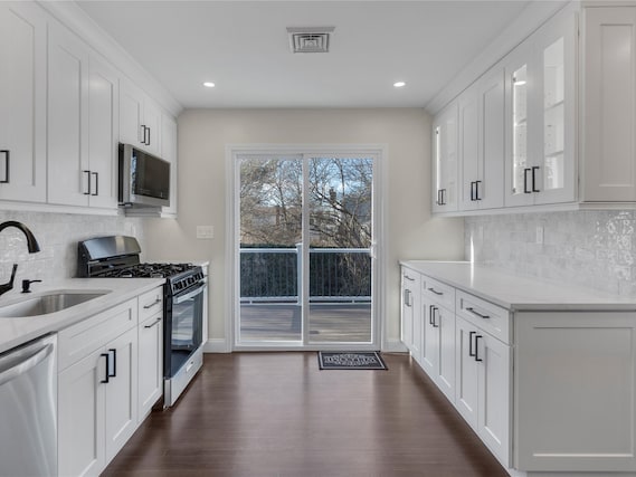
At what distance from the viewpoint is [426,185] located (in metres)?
4.19

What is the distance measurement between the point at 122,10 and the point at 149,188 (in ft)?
4.27

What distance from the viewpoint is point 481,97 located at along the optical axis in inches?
118

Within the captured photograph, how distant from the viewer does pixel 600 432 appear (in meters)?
1.94

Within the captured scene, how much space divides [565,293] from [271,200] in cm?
283

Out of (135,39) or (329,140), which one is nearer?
(135,39)

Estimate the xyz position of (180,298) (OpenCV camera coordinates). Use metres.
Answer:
(-1.06, 0.46, 2.94)

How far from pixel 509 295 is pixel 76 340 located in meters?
2.15

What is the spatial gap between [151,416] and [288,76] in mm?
2817

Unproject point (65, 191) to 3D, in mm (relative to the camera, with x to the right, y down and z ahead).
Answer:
(-1442, -268, 2159)

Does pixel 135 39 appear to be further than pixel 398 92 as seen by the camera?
No

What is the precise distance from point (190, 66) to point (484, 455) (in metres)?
3.36

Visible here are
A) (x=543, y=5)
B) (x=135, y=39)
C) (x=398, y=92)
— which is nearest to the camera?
(x=543, y=5)

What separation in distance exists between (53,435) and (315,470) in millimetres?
1322

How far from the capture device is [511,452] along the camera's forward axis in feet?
6.41

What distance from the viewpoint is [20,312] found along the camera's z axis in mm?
1956

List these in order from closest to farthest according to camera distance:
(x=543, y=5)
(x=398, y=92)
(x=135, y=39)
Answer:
(x=543, y=5), (x=135, y=39), (x=398, y=92)

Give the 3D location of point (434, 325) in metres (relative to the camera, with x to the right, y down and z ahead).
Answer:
(0.91, 0.69, 3.09)

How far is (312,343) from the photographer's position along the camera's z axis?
4.17 m

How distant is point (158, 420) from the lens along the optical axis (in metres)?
2.64

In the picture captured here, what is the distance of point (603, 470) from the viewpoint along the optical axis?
1.93 metres

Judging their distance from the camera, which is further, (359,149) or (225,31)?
(359,149)

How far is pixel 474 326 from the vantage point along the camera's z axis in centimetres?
237
